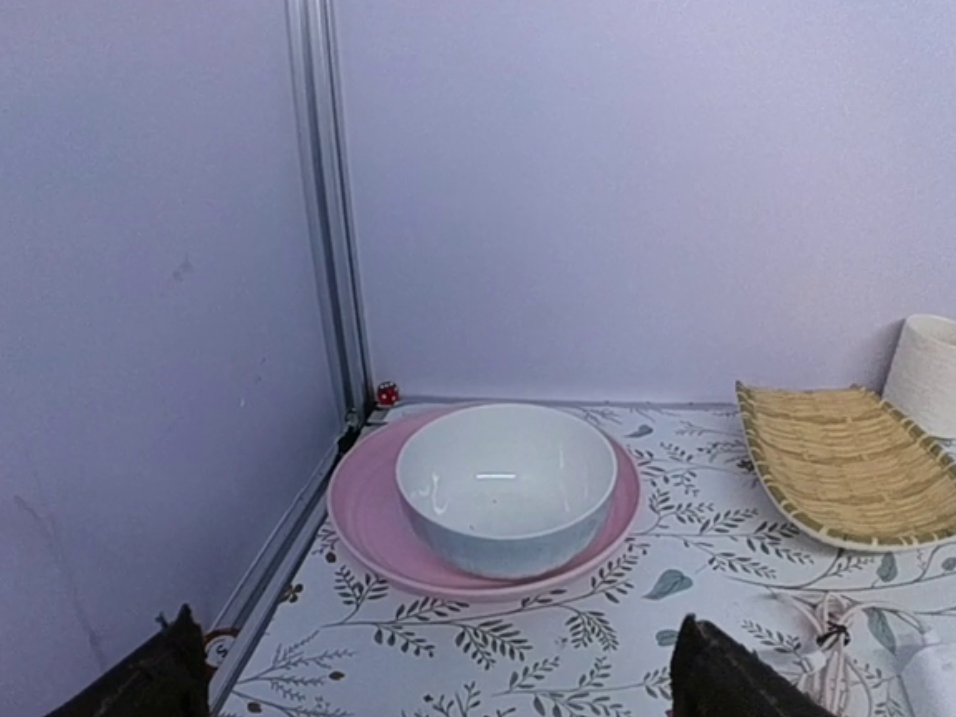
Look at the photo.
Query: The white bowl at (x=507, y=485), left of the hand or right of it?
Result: right
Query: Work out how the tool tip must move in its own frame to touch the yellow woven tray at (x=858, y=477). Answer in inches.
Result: right by 11.9in, down by 4.8in and forward by 8.0in
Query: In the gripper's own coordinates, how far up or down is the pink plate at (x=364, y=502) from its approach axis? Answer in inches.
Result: down by 5.2in
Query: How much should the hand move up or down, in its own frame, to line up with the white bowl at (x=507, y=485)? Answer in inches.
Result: down by 4.4in
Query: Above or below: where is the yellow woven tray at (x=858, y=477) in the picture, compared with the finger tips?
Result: above
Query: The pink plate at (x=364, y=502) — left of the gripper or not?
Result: yes
